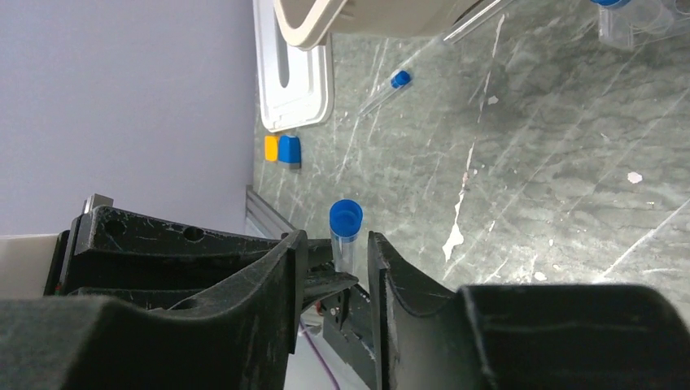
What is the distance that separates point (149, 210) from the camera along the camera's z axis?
2.153 ft

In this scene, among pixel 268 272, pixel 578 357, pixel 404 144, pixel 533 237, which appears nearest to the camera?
pixel 578 357

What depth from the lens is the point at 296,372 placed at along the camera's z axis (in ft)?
1.996

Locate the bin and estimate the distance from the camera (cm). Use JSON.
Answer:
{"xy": [357, 20], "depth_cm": 23.2}

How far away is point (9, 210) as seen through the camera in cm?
53.7

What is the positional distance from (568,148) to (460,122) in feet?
0.304

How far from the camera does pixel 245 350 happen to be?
6.3cm

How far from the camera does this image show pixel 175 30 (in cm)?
59.2

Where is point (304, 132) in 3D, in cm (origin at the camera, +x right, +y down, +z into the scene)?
(-7.1, -9.2, 53.9)

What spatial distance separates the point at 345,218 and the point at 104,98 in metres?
0.606

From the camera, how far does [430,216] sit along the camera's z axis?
1.148 ft

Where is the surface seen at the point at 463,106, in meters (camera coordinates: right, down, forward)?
(0.097, -0.075, 0.306)

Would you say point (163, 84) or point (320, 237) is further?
point (163, 84)

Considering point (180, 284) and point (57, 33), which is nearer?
point (180, 284)

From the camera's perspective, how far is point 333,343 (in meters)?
0.524

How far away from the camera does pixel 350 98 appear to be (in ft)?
1.432

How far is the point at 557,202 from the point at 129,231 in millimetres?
263

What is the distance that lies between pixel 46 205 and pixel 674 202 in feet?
2.517
